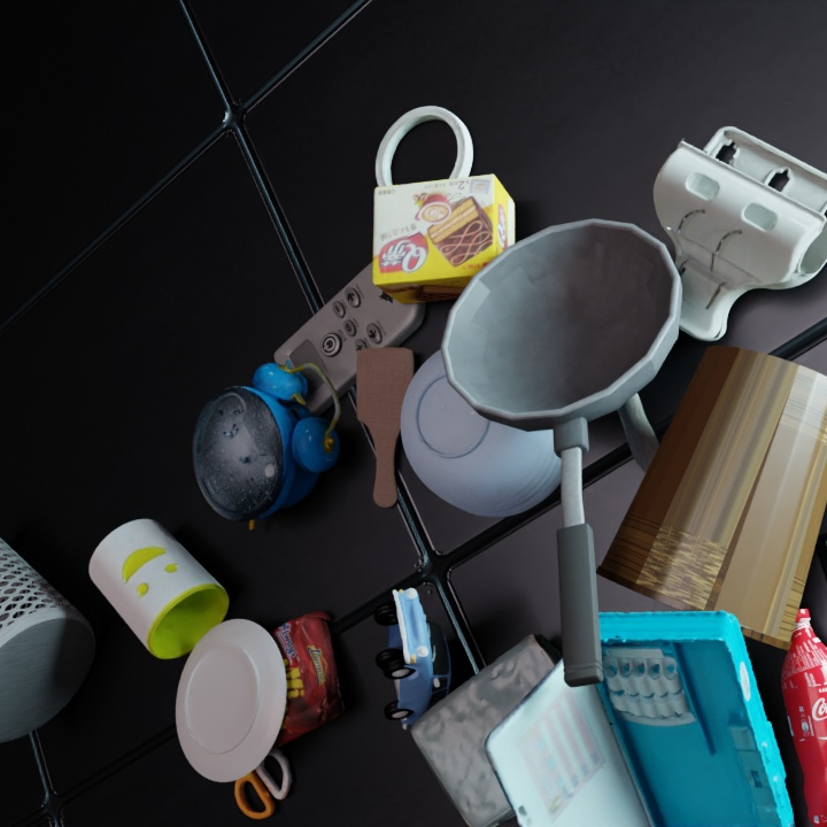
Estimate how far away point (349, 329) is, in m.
0.918
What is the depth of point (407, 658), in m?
0.768
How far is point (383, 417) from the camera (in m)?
0.891
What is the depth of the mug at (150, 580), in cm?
95.9
